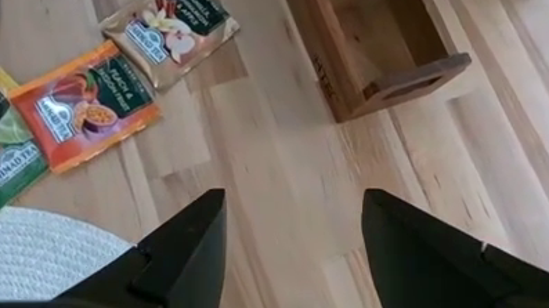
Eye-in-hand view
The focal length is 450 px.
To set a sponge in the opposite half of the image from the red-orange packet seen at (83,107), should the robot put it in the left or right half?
right
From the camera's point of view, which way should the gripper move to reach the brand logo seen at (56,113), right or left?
left
